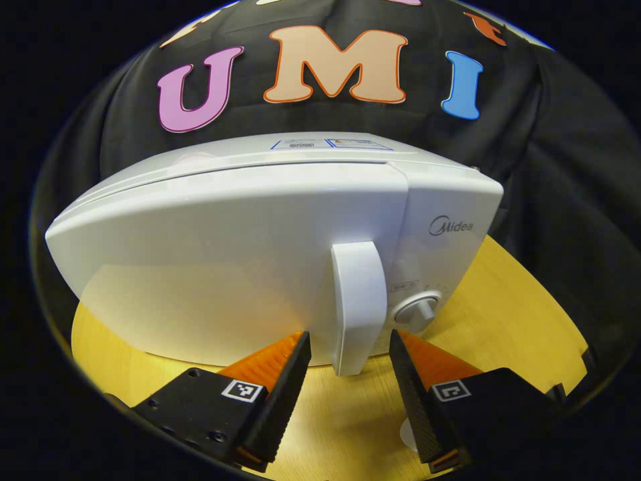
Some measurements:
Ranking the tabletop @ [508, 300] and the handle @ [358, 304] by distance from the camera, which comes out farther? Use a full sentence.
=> Of the tabletop @ [508, 300] and the handle @ [358, 304], the one with the larger depth is the tabletop.
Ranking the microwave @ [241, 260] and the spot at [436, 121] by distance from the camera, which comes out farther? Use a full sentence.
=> Of the microwave @ [241, 260] and the spot at [436, 121], the one with the larger depth is the spot at [436, 121].
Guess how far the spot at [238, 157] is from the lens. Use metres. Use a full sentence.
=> The spot at [238, 157] is at a depth of 0.107 metres.
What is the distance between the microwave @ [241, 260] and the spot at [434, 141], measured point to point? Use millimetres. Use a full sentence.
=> The Euclidean distance from the microwave @ [241, 260] to the spot at [434, 141] measures 618 millimetres.
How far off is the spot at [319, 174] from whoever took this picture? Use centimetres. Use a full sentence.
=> In this image, the depth of the spot at [319, 174] is roughly 8.3 centimetres.
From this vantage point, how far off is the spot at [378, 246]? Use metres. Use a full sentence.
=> The range from the camera to the spot at [378, 246] is 0.101 metres.
